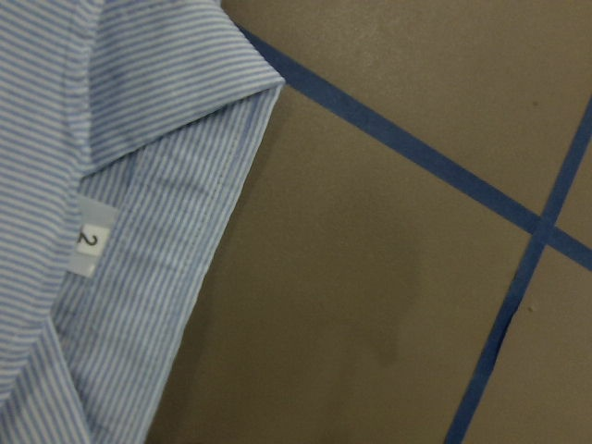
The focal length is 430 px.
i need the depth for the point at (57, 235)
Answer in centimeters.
14.0 cm

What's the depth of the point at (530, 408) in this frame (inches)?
8.3 in

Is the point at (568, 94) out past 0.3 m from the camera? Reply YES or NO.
NO

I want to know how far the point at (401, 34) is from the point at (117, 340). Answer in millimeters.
165 mm

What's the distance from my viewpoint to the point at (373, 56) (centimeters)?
17.8 cm

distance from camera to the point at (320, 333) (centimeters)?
17.7 cm

